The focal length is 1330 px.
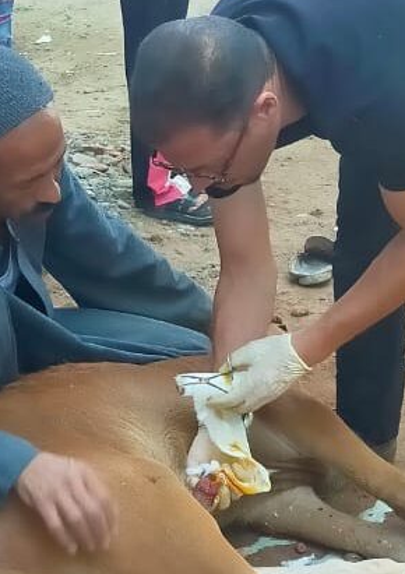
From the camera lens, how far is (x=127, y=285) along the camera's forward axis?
12.2 feet

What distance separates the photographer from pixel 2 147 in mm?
2932

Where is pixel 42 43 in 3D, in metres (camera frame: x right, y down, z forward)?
(-0.91, -1.38, 7.51)

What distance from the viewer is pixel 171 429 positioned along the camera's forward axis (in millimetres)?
3333

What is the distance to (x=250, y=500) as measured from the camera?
3.40 metres

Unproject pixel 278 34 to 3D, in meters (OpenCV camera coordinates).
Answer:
(0.15, -0.49, 2.55)

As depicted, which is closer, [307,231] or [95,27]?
[307,231]

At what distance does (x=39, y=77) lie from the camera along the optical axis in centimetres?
303

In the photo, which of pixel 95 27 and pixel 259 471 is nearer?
pixel 259 471

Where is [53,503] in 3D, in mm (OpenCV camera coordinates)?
(-301, 437, 2719)

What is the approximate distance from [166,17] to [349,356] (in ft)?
6.45

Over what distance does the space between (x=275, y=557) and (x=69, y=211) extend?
1.03m

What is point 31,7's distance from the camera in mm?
8198

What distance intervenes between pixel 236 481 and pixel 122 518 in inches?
16.2

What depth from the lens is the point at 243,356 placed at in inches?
120

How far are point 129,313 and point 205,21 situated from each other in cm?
141

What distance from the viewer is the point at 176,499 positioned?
9.49 feet

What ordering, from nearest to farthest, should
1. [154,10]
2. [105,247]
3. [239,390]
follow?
[239,390]
[105,247]
[154,10]

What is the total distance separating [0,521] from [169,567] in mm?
366

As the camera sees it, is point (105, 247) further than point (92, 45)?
No

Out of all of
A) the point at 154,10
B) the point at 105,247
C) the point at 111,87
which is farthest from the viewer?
the point at 111,87

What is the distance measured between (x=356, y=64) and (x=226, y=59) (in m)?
0.27

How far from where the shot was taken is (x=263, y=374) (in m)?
2.98
